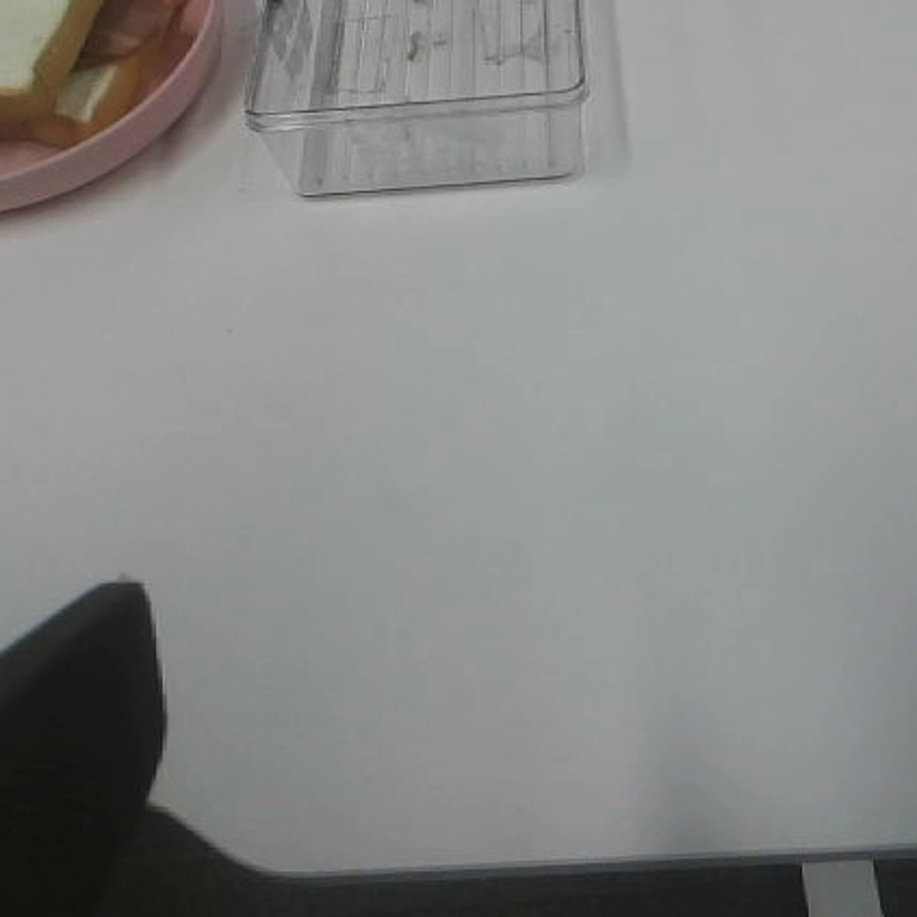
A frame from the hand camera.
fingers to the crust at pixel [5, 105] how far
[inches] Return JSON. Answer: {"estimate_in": 16.1}
